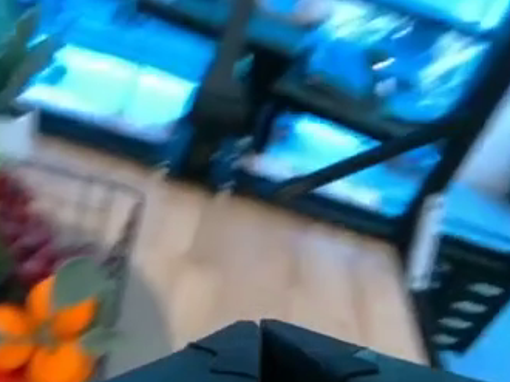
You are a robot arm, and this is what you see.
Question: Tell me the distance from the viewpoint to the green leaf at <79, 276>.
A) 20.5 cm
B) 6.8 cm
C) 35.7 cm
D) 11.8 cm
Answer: C

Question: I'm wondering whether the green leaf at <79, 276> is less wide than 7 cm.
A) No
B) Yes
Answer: B

